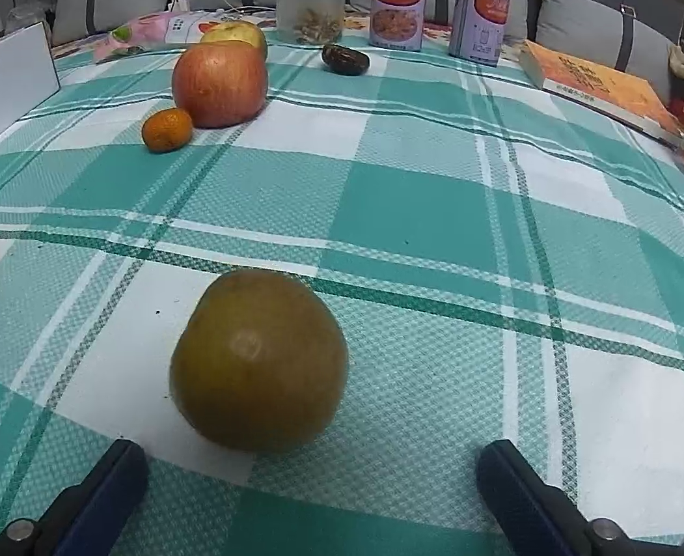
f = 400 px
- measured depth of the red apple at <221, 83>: 22.1 centimeters.
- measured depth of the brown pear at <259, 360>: 8.2 centimeters.
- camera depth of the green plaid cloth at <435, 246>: 17.4 centimeters.
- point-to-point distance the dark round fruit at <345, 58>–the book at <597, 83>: 32.4 centimeters.
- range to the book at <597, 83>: 38.4 centimeters.
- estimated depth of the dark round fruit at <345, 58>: 32.5 centimeters.
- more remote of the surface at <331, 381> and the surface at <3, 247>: The surface at <3, 247>.
